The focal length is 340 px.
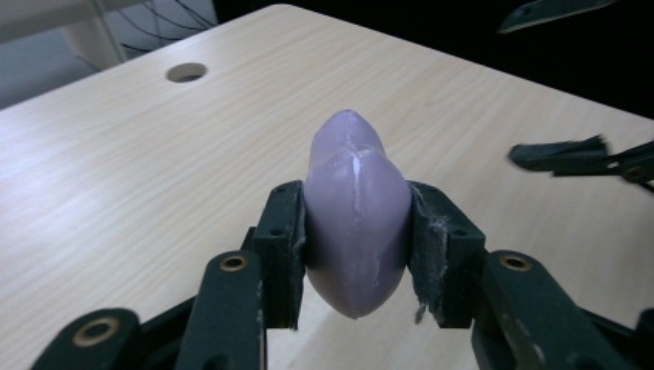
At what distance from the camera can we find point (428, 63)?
445 mm

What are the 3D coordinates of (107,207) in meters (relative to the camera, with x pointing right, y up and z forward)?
(-0.176, -0.018, 0.267)

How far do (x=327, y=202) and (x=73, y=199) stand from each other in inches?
11.02

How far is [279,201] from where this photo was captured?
91mm

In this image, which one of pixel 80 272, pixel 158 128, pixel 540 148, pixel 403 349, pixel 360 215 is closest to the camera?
pixel 360 215

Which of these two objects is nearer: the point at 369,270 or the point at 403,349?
the point at 369,270

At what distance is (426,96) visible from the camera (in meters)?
0.389

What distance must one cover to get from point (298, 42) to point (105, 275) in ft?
1.294

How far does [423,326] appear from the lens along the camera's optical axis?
0.662 ft

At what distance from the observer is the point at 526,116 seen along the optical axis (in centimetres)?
36.2

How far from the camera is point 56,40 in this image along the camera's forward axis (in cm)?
217.0

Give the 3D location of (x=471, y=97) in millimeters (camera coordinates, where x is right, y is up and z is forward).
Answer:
(166, 101, 386)

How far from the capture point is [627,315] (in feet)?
0.682

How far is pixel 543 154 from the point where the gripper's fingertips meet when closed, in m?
0.109

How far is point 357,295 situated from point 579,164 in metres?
0.132

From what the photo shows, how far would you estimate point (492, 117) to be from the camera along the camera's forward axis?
358 mm

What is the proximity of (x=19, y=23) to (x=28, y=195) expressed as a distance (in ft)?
4.647

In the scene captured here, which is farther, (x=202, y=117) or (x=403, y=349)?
(x=202, y=117)

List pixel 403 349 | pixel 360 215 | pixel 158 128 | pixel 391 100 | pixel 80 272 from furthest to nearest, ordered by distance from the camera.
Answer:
1. pixel 391 100
2. pixel 158 128
3. pixel 80 272
4. pixel 403 349
5. pixel 360 215

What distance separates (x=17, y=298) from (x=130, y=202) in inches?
3.55

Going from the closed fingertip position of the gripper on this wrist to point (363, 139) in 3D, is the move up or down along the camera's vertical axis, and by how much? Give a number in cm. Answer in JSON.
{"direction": "up", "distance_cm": 2.1}

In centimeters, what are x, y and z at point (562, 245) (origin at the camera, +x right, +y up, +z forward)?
(17.2, -4.4, 24.3)

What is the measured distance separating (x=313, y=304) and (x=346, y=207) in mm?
149

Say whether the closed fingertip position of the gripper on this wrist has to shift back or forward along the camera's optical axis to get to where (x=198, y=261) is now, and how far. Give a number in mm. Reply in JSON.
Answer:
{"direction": "forward", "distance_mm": 119}

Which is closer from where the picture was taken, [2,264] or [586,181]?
[2,264]

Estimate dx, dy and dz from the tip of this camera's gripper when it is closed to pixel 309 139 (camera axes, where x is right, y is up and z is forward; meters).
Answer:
(-0.027, 0.052, 0.215)

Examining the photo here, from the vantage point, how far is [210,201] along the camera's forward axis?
272mm
